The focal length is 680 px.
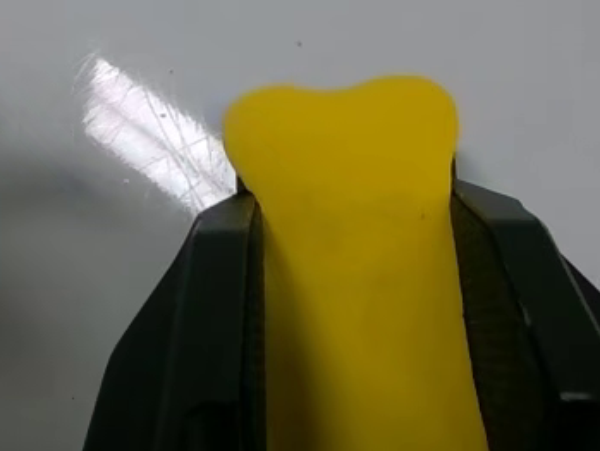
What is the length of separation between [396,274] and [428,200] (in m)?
0.012

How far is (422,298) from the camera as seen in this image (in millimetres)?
89

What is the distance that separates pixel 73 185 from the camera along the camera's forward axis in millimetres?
119

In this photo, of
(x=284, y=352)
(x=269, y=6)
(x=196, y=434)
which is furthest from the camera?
(x=269, y=6)

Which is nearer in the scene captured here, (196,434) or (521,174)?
(196,434)

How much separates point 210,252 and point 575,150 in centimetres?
6.8

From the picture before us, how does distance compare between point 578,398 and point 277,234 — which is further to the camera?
point 277,234

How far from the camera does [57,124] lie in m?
0.122

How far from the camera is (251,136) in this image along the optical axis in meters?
0.100

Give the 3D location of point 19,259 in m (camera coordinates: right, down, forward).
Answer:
(-0.048, 0.006, 0.115)

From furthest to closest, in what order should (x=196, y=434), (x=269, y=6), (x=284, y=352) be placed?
(x=269, y=6) → (x=284, y=352) → (x=196, y=434)

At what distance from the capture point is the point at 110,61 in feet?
0.413

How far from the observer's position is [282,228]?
0.094 metres

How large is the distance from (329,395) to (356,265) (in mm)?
17

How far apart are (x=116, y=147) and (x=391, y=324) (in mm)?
61

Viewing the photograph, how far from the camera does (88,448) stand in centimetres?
6.3

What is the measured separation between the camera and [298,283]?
92 millimetres

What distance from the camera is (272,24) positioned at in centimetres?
12.5

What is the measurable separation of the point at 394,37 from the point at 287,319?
5.9cm

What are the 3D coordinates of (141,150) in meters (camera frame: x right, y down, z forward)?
(-0.028, -0.013, 0.120)

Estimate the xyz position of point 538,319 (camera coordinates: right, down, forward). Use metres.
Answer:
(0.024, 0.009, 0.069)

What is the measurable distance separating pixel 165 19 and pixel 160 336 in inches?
3.04

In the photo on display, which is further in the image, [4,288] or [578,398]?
[4,288]
